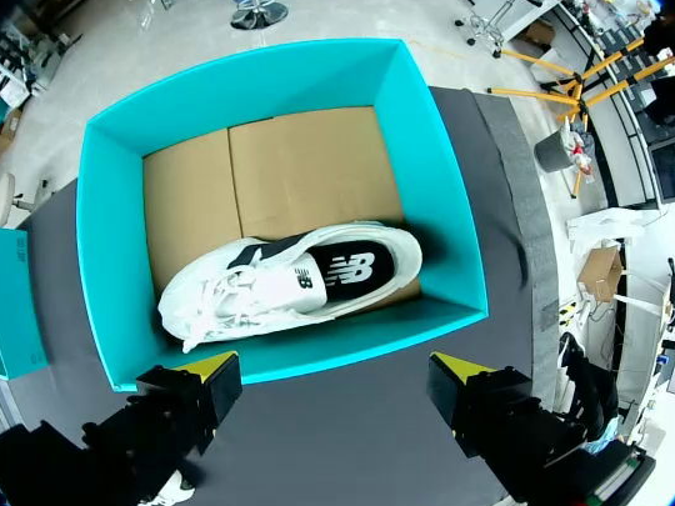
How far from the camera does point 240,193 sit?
31.5 centimetres

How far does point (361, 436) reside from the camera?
323 millimetres

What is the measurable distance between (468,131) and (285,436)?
0.557m

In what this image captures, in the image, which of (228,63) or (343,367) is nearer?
(228,63)

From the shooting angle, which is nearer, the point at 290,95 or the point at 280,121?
the point at 290,95

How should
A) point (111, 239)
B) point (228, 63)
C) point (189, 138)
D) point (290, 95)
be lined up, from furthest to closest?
point (189, 138)
point (290, 95)
point (111, 239)
point (228, 63)

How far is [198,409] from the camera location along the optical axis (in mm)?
64

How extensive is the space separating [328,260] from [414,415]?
278 millimetres

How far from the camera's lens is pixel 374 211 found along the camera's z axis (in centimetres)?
33.4

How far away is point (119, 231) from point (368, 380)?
375 millimetres

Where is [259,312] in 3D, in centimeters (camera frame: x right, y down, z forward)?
(-7.3, 5.5, 23.3)

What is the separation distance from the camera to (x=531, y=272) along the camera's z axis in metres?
0.370

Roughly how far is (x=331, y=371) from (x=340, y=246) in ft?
0.557

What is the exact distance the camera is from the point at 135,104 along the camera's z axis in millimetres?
187

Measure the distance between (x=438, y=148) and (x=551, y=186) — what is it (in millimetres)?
1705

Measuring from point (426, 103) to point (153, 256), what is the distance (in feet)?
1.240

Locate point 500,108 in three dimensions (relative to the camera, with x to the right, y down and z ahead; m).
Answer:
(0.317, -0.286, 0.383)

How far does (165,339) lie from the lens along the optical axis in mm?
291

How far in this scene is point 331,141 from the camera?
33.1 cm

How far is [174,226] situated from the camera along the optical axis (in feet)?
0.990

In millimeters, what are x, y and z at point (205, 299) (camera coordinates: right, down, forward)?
(-124, 43, 222)

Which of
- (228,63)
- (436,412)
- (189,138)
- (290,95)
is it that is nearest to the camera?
(228,63)

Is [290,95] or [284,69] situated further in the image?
[290,95]
